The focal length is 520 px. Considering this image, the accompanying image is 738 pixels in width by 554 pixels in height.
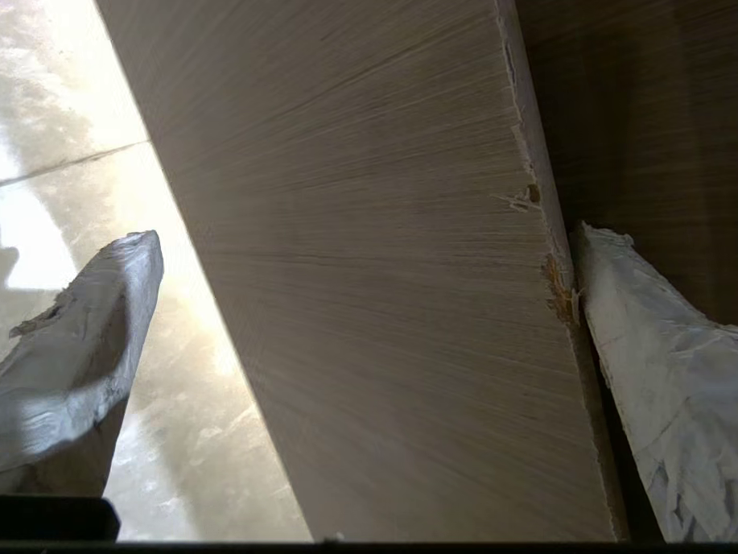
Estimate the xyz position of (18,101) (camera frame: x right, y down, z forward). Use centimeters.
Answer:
(-28.8, -14.4, 39.6)

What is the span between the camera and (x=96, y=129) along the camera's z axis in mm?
428

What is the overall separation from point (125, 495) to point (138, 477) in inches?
0.81

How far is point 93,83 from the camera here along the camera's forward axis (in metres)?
0.42

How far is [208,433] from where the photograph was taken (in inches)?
19.91

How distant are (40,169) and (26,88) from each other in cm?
6.6

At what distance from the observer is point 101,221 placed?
438 mm

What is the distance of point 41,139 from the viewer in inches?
16.03

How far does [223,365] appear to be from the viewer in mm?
513

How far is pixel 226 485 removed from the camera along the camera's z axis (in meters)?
0.52

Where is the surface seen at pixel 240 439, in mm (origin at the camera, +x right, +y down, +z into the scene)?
(-135, 170, 527)

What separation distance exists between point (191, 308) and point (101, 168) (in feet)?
0.50

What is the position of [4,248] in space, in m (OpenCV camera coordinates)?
(-0.303, -0.024, 0.401)

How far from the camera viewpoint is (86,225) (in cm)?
43.1

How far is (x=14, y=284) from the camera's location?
1.336 feet
